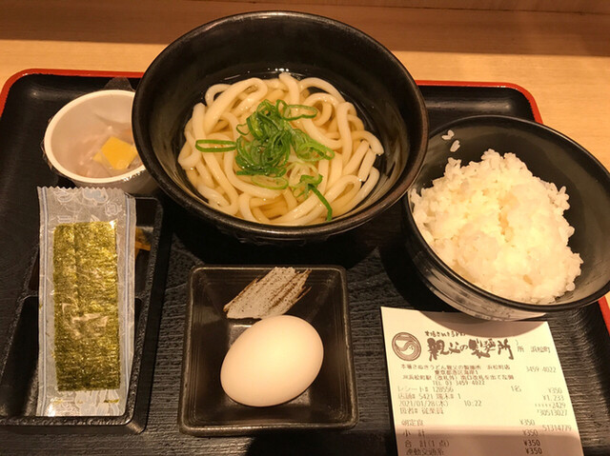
measured distance the black square dish at (224, 331) to the plastic nori wrapper at (85, 300) - 0.074m.
max dimension of the plastic nori wrapper - 0.116m.
closer one (the black ceramic bowl at (267, 60), the plastic nori wrapper) - The plastic nori wrapper.
the plastic nori wrapper width - 0.047m.
